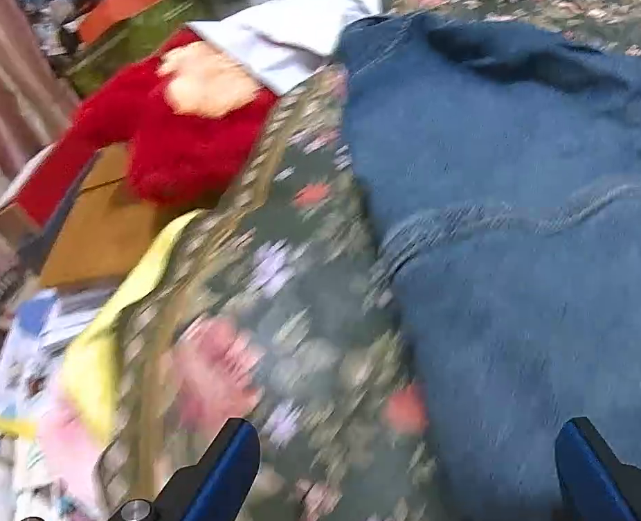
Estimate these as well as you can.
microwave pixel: not found
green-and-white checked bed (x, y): green-and-white checked bed not found
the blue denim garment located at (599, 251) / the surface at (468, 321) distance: 5.5 centimeters
